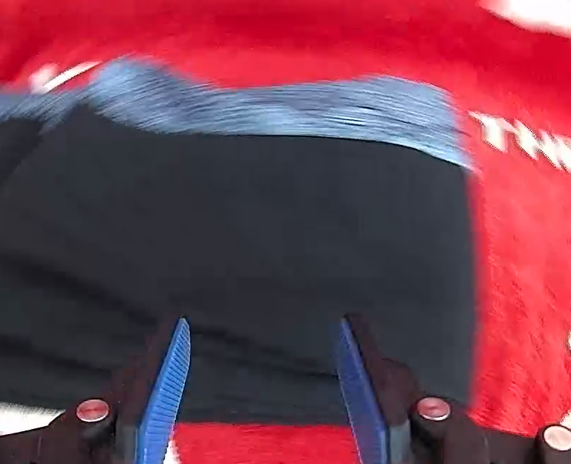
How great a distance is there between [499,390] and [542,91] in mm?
234

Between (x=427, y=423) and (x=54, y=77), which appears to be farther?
(x=54, y=77)

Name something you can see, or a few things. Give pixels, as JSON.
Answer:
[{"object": "pants", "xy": [234, 243]}]

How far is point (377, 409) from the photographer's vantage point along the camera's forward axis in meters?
0.08

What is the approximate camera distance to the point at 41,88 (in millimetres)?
301

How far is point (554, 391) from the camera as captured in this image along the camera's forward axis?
0.21 m

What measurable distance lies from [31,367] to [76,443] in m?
0.17

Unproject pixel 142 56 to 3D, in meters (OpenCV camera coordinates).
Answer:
(-0.110, -0.137, 0.311)

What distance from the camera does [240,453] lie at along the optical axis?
0.630 feet

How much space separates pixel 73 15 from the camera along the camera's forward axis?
1.004ft

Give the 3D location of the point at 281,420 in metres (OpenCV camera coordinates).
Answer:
(-0.001, 0.090, 0.198)

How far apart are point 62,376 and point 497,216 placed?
27.0 cm

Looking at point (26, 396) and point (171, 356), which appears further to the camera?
point (26, 396)

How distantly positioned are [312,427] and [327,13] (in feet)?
0.86

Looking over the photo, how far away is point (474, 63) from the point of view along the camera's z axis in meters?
0.30

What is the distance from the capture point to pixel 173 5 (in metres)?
0.29

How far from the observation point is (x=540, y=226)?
0.844ft

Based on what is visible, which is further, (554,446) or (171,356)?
(171,356)
